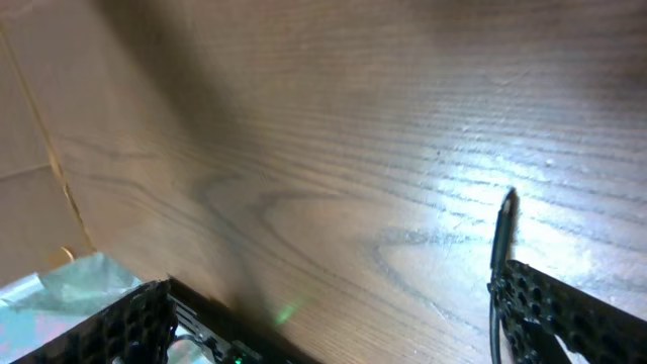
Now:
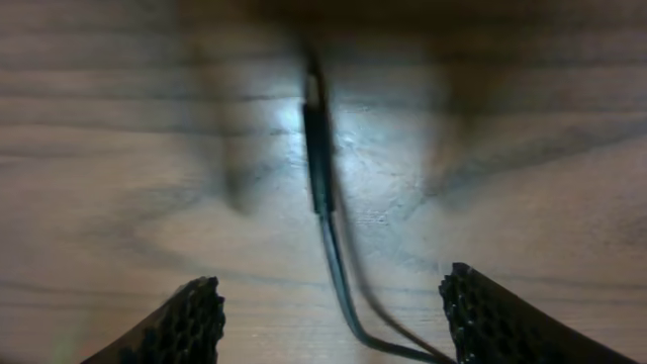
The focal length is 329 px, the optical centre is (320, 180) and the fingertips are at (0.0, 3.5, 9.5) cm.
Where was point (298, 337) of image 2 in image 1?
out of view
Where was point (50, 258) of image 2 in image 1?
[329, 249]
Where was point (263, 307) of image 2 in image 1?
[429, 329]
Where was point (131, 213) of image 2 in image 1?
[383, 238]
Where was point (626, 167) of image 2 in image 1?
out of view
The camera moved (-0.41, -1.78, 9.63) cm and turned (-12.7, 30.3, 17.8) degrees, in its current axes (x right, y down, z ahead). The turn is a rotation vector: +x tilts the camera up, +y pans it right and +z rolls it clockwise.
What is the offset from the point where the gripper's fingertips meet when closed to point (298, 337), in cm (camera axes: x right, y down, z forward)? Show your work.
Same point in image 1: out of view, so can't triangulate
Depth by eye ≈ 16.1 cm
Right of the camera = (x - centre x) * depth / focal length = (298 - 320) * 16.1 / 329 = -1.1 cm
Down from the camera = (y - centre y) * depth / focal length = (337 - 180) * 16.1 / 329 = 7.7 cm
Offset = (right, down, depth) - fingertips = (-1.1, 7.7, 16.1) - (0.0, 3.5, 9.5) = (-1.1, 4.2, 6.6) cm
Between the fingers? no
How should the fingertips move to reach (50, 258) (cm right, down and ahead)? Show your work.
Same point in image 1: (329, 249)
Lens distortion: small
Without the rotation = (329, 249) rotated by (12.7, -30.3, -17.8) degrees = (156, 201)
Parallax in x = 156 - 50 = 106 px
Pixels from centre = 156 - 320 = -164 px
Depth = (focal length * move right - pixels from centre * move ahead) / parallax = (329 * (-0.41) - (-164) * 9.63) / 106 = (-134.89 - (-1579.32)) / 106 = 1444.43 / 106 = 13.6 cm
Right of the camera ≈ -11.3 cm
Down from the camera ≈ 3.3 cm
Offset = (right, down, depth) - fingertips = (-11.3, 3.3, 13.6) - (0.0, 3.5, 9.5) = (-11.3, -0.2, 4.1) cm
Between the fingers? no
